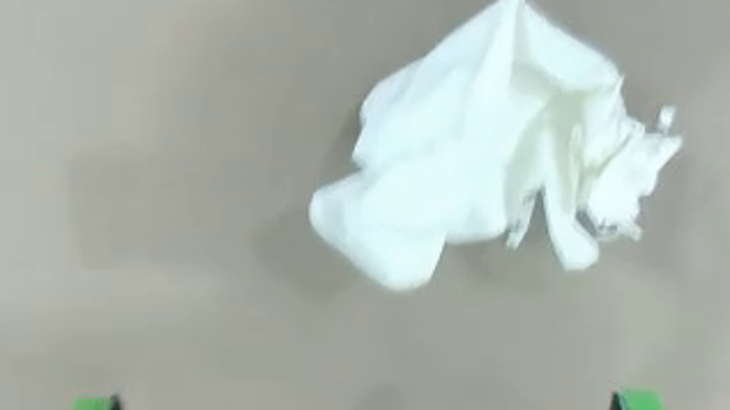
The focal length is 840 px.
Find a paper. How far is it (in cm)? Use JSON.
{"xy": [500, 125], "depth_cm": 17.5}
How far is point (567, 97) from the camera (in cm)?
17.8
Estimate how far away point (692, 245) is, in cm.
21.0
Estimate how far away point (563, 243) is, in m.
0.192
